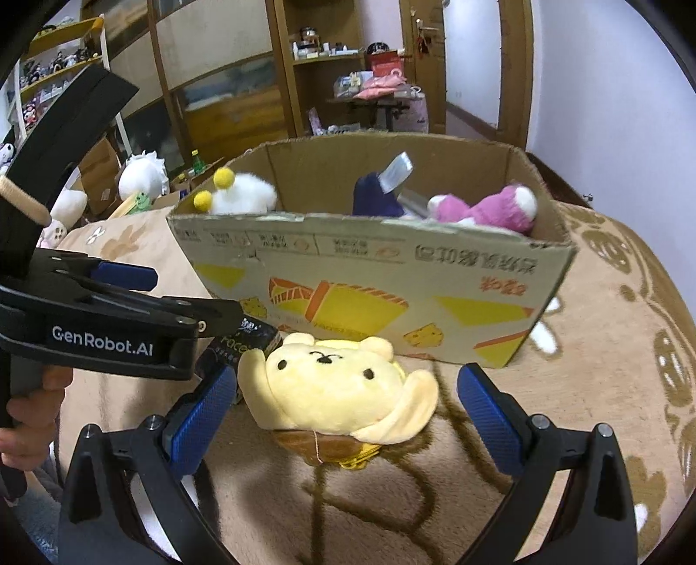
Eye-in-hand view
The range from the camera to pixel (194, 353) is 7.3 centimeters.
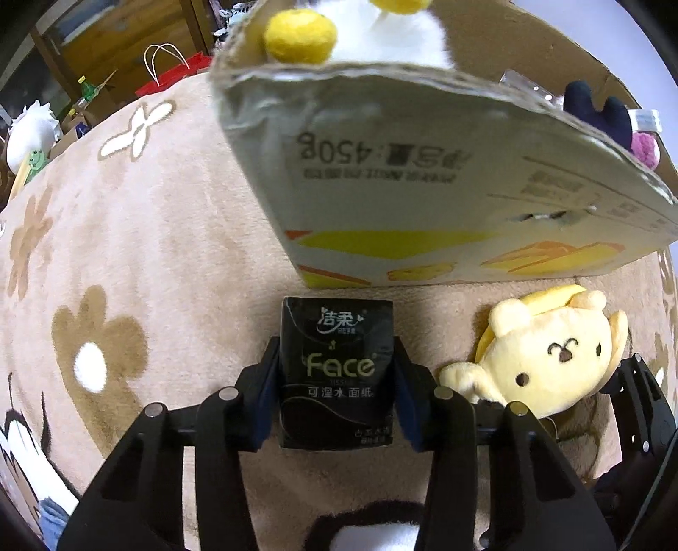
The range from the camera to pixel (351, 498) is 8.7 centimeters.
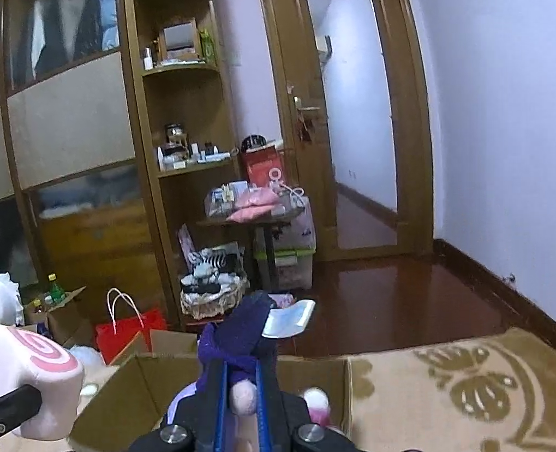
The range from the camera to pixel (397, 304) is 153.6 centimeters.
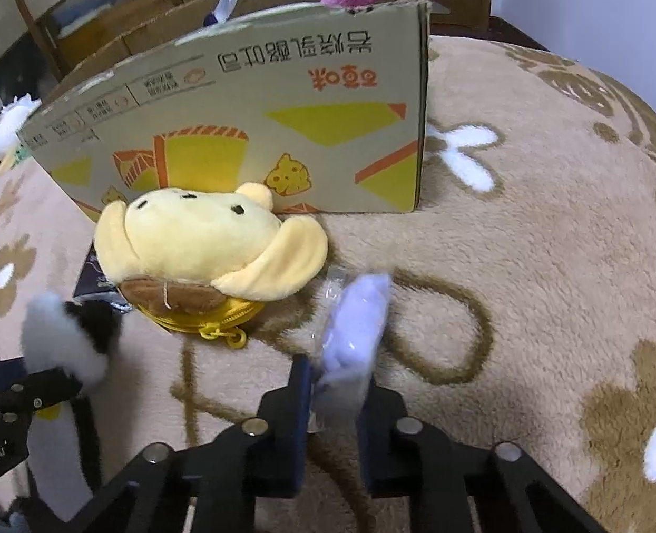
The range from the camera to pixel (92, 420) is 13.2 centimeters.
